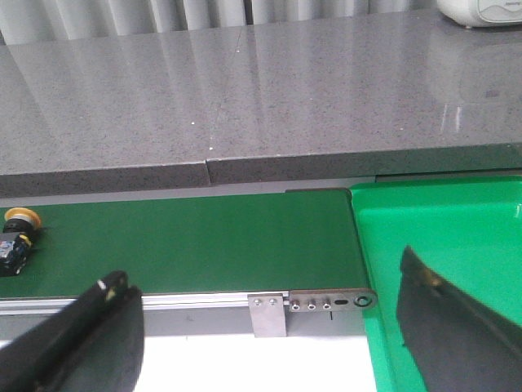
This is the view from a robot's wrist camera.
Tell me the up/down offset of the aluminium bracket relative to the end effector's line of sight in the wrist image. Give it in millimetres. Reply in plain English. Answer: Seen from the wrist camera, the aluminium bracket sits off the gripper axis vertically, at 185 mm down.
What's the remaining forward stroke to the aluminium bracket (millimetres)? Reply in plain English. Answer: Counting only the direction the gripper points, the aluminium bracket is ahead of the jaw tips by 229 mm.
